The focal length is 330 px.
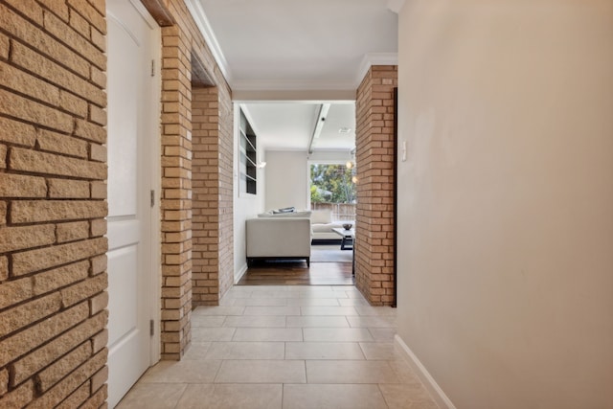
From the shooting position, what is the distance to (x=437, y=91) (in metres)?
1.62

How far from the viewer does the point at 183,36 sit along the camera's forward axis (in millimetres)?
2096

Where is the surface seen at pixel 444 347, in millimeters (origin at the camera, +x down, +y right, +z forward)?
(653, 633, 1516)

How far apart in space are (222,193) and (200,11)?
5.44ft

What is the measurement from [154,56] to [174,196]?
0.82 m

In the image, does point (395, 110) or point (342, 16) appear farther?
point (395, 110)

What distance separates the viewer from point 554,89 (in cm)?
88

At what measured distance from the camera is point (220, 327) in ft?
8.59

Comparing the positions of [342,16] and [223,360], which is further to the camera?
[342,16]

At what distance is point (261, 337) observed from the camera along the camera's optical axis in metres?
2.41

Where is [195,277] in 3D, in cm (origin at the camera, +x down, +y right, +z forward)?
(70, -106, 318)

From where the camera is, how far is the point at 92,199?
1127 millimetres

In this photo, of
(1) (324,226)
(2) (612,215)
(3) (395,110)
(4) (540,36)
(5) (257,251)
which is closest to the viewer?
(2) (612,215)

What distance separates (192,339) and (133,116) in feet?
5.11

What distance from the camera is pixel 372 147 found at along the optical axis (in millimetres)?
3189

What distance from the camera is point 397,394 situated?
1.70 m

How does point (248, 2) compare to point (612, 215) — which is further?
point (248, 2)

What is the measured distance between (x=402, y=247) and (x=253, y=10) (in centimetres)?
199

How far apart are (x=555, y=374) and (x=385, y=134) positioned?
101 inches

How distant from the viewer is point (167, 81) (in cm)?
198

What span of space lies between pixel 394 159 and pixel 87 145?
103 inches

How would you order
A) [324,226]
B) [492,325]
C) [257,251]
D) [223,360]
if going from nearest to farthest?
[492,325] < [223,360] < [257,251] < [324,226]

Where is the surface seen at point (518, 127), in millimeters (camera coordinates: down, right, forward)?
(-236, 652, 1019)
